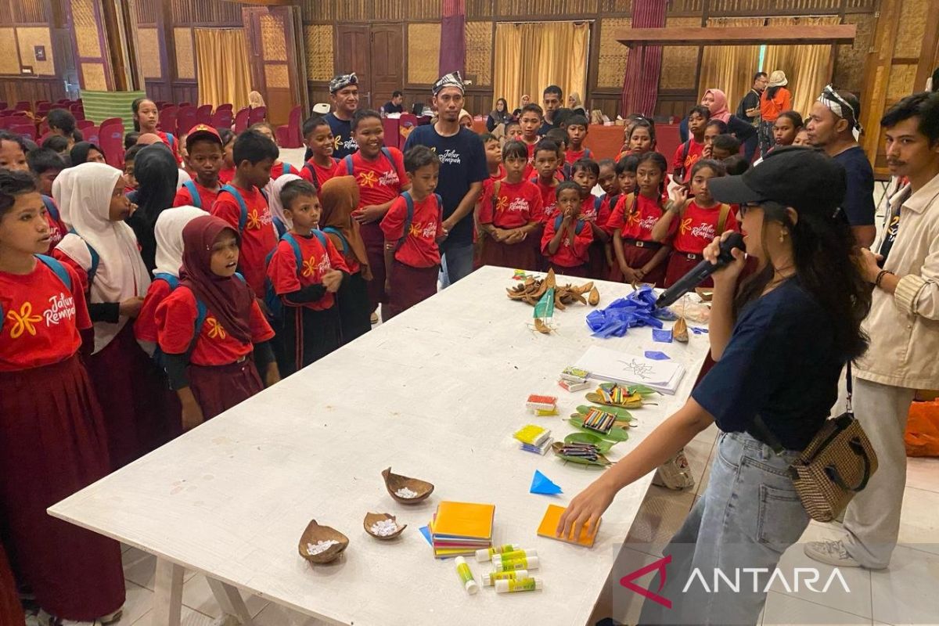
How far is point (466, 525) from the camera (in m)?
1.32
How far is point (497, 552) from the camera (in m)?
1.29
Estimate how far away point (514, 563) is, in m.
1.27
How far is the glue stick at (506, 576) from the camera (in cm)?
123.6
